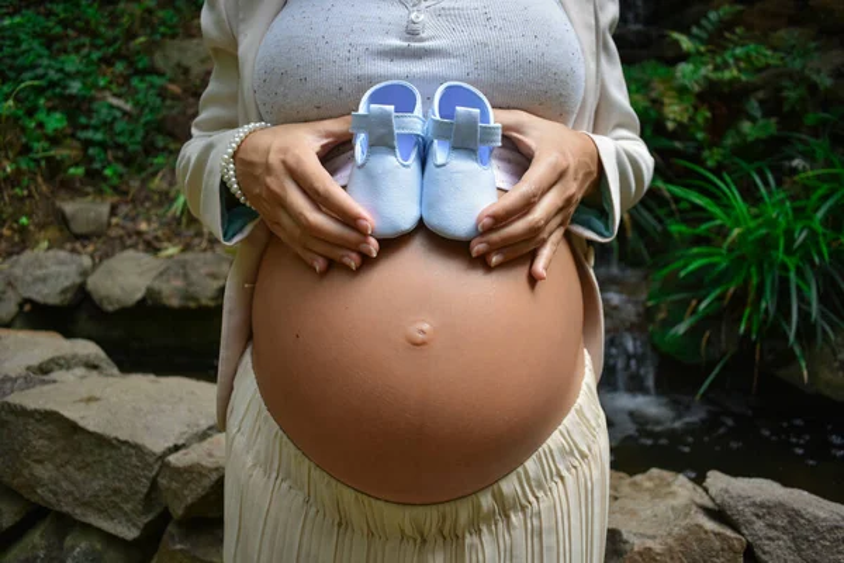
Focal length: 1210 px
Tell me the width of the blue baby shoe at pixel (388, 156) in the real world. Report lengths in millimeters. approx. 48 mm
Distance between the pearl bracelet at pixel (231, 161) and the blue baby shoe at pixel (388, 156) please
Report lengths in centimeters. approx. 14.7 cm
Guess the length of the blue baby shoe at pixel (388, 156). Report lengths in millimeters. approx. 112 mm
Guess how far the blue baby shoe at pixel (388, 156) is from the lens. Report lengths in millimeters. approx. 863 mm
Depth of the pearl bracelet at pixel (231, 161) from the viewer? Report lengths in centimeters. approx. 94.0 cm
